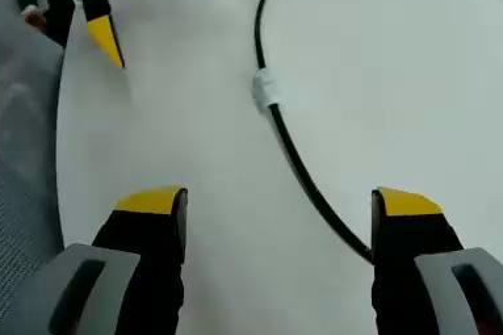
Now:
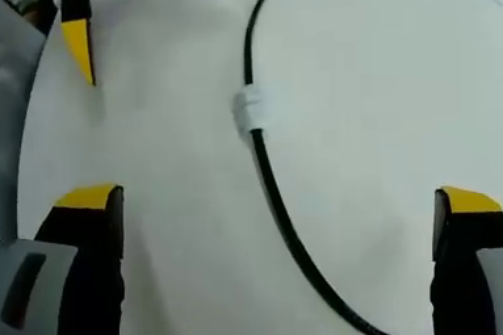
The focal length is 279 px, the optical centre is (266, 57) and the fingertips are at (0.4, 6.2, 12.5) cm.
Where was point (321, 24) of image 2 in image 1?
[320, 16]
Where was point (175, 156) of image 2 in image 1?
[204, 136]
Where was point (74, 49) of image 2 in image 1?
[102, 42]
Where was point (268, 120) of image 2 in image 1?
[281, 97]
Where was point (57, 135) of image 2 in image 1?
[90, 129]
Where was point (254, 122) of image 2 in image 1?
[271, 99]
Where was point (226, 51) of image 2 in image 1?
[237, 43]
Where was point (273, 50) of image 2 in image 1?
[281, 40]
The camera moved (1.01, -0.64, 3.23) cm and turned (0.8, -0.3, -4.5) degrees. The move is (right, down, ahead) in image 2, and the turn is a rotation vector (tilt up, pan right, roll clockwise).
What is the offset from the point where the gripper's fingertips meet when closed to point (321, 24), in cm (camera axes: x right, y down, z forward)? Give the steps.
Match in image 1: (320, 16)
Lens distortion: small
With the camera's turn undone = (320, 16) rotated by (-0.8, 0.3, 4.5) degrees = (324, 24)
Parallax in x = 324 - 321 = 3 px, too small to triangulate
Depth by eye ≈ 26.1 cm
Right of the camera = (x - centre x) · depth / focal length = (321 - 266) · 26.1 / 279 = 5.1 cm
Down from the camera = (y - centre y) · depth / focal length = (24 - 57) · 26.1 / 279 = -3.1 cm
Offset = (right, down, depth) - fingertips = (5.1, -3.1, 26.1) - (0.4, 6.2, 12.5) = (4.7, -9.3, 13.6) cm
Between the fingers? no
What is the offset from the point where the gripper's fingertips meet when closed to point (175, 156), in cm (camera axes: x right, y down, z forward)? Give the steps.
Match in image 1: (204, 136)
Lens distortion: too large to triangulate
Depth by eye ≈ 17.4 cm
Right of the camera ≈ -6.2 cm
Down from the camera ≈ 6.8 cm
Offset = (right, down, depth) - fingertips = (-6.2, 6.8, 17.4) - (0.4, 6.2, 12.5) = (-6.6, 0.6, 4.9) cm
Between the fingers? no
